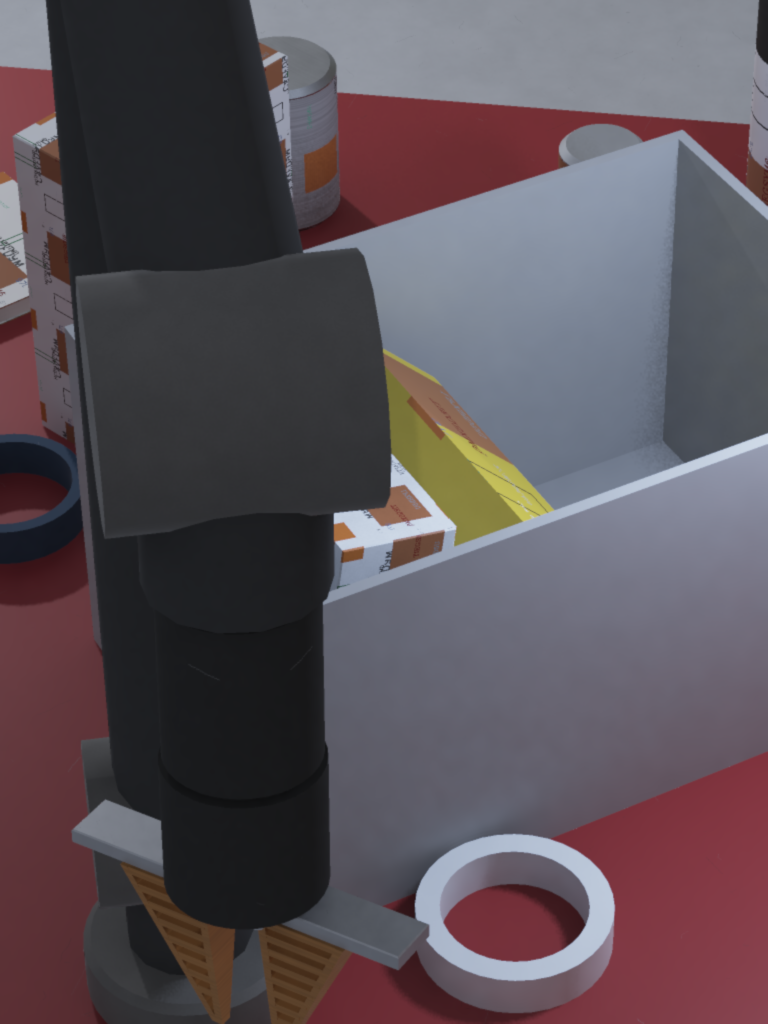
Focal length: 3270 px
[request] I need the actual distance from pixel [459, 739] to pixel [170, 909], not the on-screen one.
[reply] 1.7ft
[request] how about pixel [757, 665], is it farther than 10ft from the camera
Yes or no?
[reply] No
[request] If you stretched a string from pixel [757, 665] straight to pixel [357, 462], how long would it be?
[reply] They're about 2.5ft apart.
[request] How far into the scene is pixel [431, 520], counting from the camera?
[reply] 5.3ft.
[request] Could you estimate how far pixel [459, 739] is from the camera?
[reply] The camera is 5.4ft from pixel [459, 739].
[request] How far away does pixel [141, 964] sit from the point where this was shot?
[reply] It's about 5.3ft away.
[request] How far back from the lens is pixel [357, 462]?
[reply] It's roughly 3.3ft from the lens.
[request] Quick one: how much further out is pixel [537, 720] than pixel [170, 909]?
[reply] Estimated 1.7ft.
